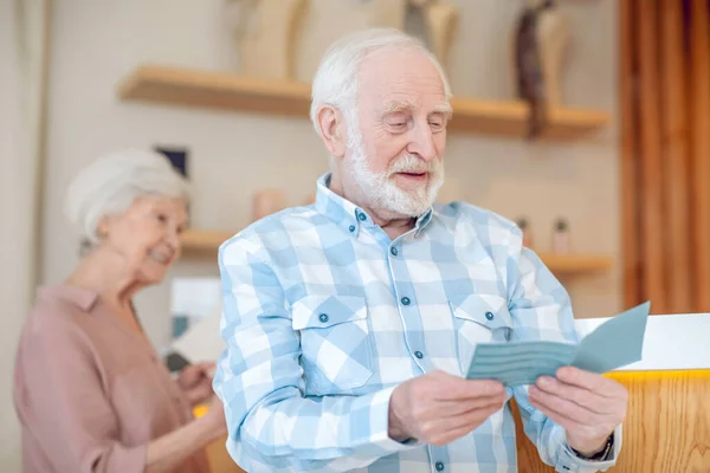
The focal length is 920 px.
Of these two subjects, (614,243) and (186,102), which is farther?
(614,243)

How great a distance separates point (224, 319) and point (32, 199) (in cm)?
177

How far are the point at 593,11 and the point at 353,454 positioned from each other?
10.5 feet

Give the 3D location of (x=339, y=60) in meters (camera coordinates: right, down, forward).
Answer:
(-0.03, -0.28, 1.48)

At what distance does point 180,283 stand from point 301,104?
29.2 inches

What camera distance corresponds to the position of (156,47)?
10.5 feet

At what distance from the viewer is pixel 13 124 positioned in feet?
9.45

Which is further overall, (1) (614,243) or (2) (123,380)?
(1) (614,243)

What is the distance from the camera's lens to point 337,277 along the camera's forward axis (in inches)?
53.0

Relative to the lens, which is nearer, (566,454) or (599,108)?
(566,454)

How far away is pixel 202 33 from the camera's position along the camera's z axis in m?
3.26

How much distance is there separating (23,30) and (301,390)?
214cm

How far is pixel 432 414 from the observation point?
1046 millimetres

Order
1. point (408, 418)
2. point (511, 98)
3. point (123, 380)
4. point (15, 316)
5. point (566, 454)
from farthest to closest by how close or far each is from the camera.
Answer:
1. point (511, 98)
2. point (15, 316)
3. point (123, 380)
4. point (566, 454)
5. point (408, 418)

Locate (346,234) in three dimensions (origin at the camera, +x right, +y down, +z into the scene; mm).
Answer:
(-14, -3, 1403)

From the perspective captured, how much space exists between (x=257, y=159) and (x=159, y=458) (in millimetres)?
1571

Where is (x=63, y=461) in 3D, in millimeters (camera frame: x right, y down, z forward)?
(-618, 477, 1944)

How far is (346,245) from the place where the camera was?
1389mm

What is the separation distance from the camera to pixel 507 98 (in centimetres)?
368

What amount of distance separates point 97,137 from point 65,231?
13.1 inches

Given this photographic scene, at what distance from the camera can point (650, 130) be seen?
3664mm

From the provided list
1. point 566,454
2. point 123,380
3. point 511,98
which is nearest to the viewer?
point 566,454

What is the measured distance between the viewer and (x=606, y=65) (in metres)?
3.89
